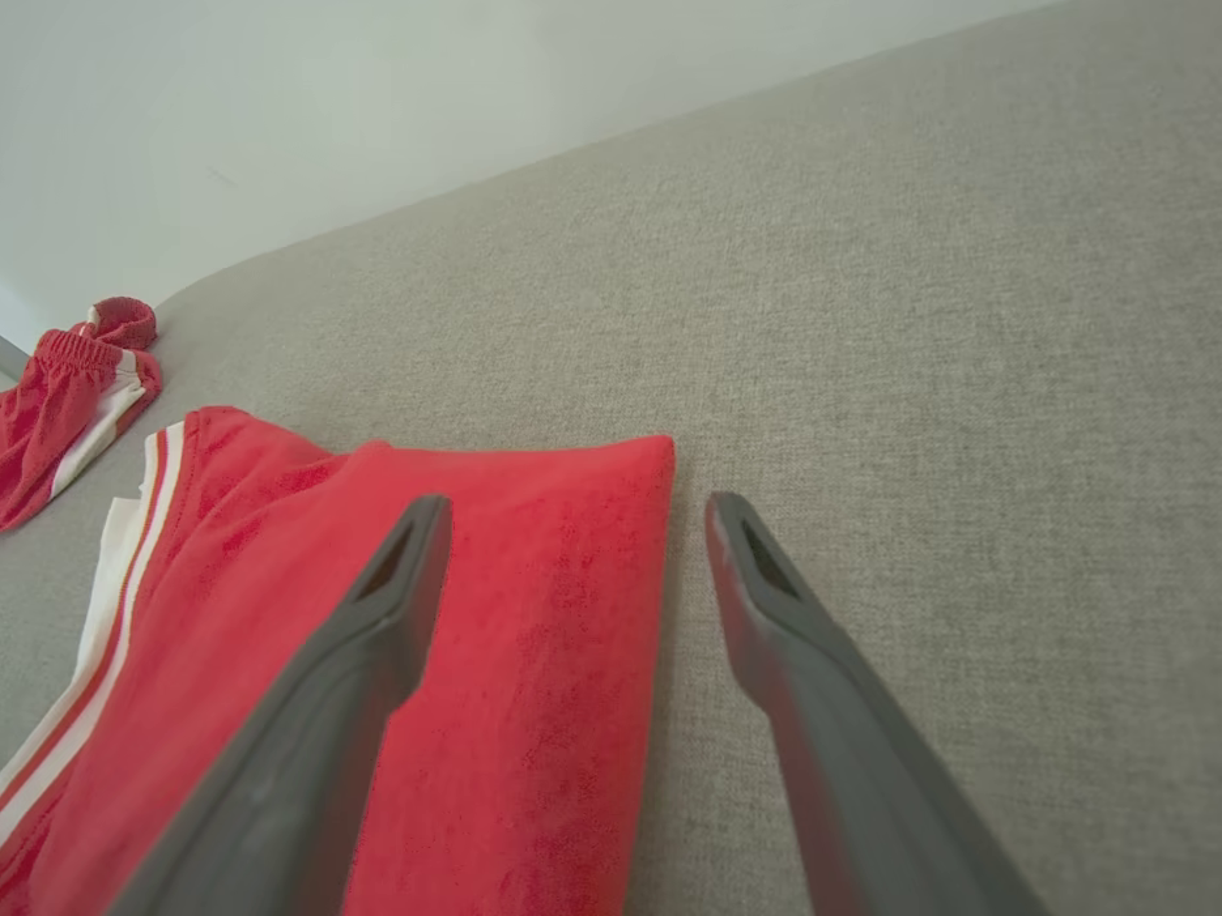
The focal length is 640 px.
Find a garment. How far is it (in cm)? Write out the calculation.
Position in the image: (26, 443)
Opposite edges: (5, 392), (85, 465)
Span in pixels = sqrt((85 - 5)^2 + (465 - 392)^2) = 108 px
Actual span ≈ 5.6 cm
Distance = focal length * actual span / span in pixels = 640 * 5.6 / 108 = 33.2 cm
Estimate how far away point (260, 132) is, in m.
0.57
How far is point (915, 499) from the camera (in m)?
0.14
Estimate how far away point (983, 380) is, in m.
0.15
